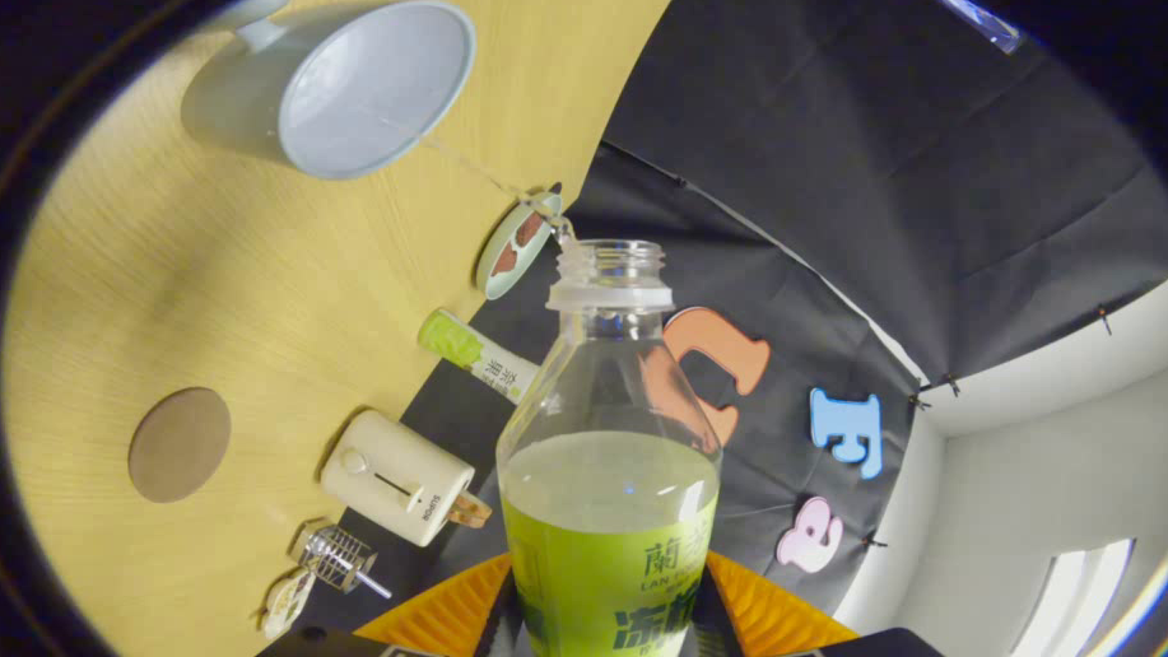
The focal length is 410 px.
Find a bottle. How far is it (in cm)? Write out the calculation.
Position in the image: (610, 447)
Edge pixels: (499, 478), (719, 478)
Span in the image = 719 − 499 = 220 px
Real span ≈ 5.6 cm
Distance = focal length × real span ÷ span in the image = 410 × 5.6 ÷ 220 = 10.4 cm
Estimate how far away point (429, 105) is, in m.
0.12
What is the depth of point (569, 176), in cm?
75.6
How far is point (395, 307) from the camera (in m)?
0.50
